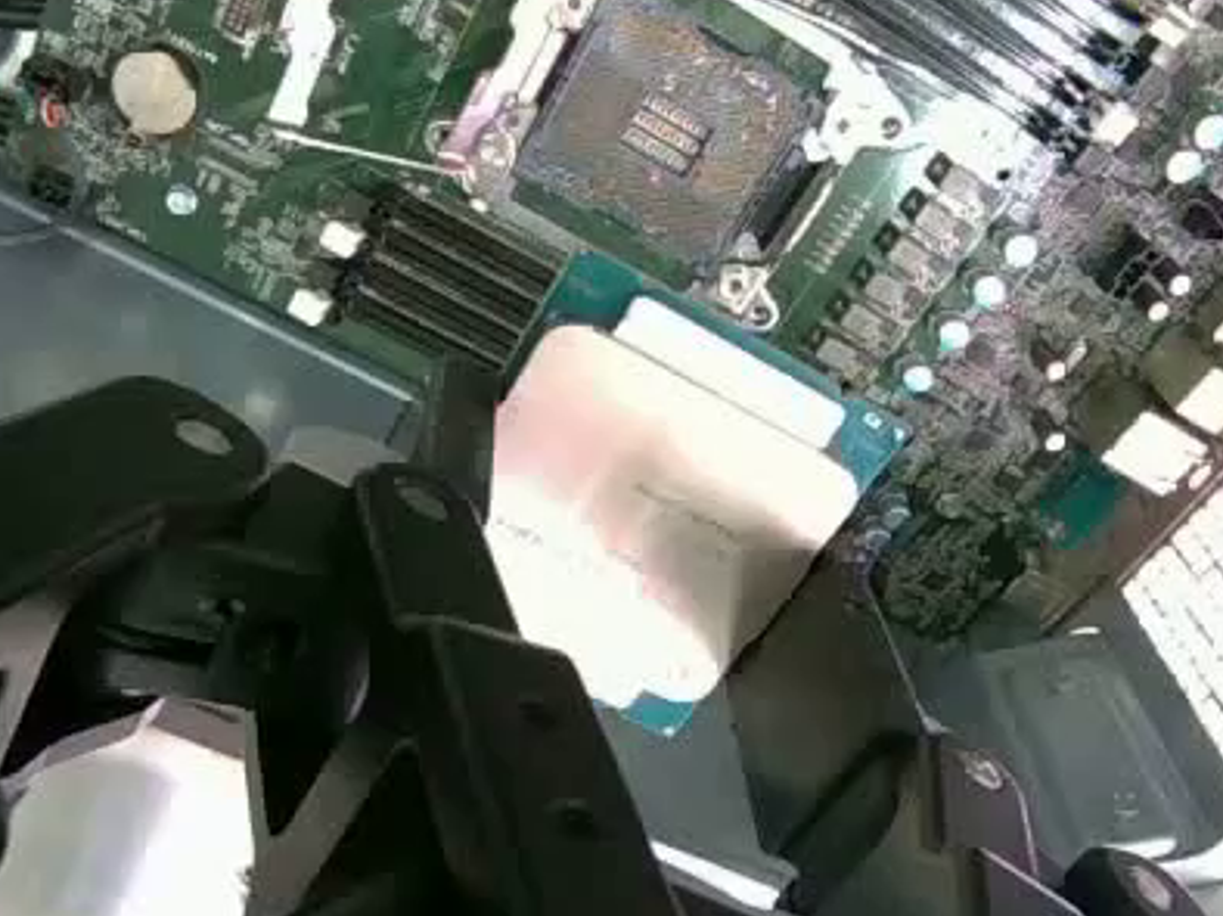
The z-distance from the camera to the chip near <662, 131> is 29.8 centimeters.
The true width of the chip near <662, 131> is 5.7 centimeters.
